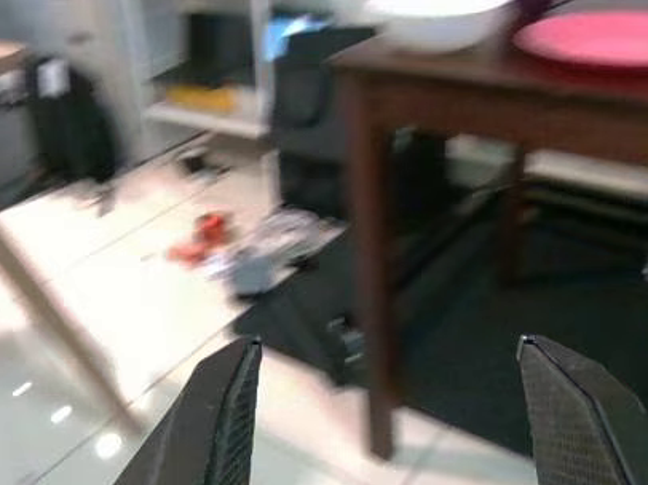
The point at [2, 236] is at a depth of 904 mm.
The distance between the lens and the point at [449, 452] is 1071 mm.
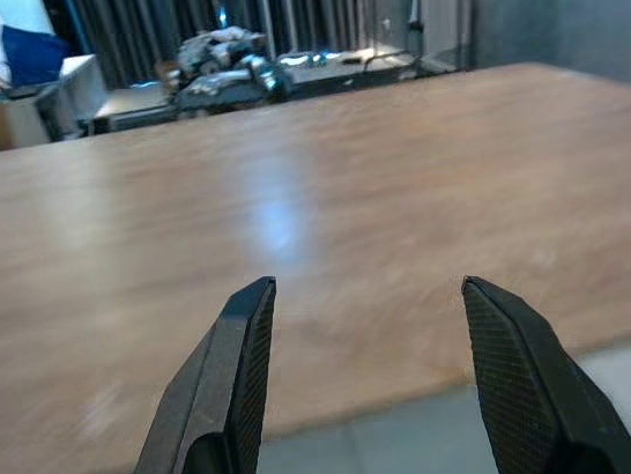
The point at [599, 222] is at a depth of 339 mm.
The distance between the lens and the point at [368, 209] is 399 mm.
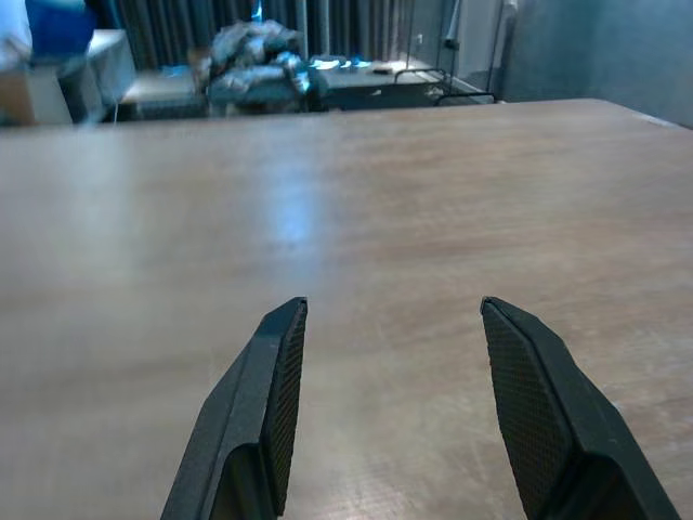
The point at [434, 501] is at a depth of 165 mm.
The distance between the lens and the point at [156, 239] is 329 mm.
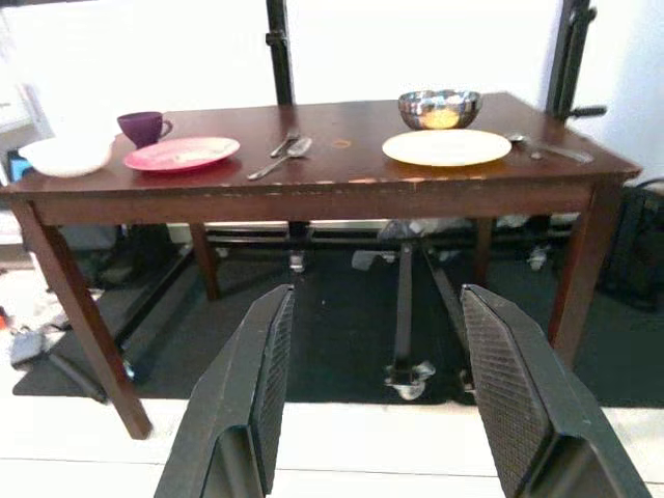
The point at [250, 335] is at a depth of 85 mm.
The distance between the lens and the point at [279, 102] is 1208 mm.
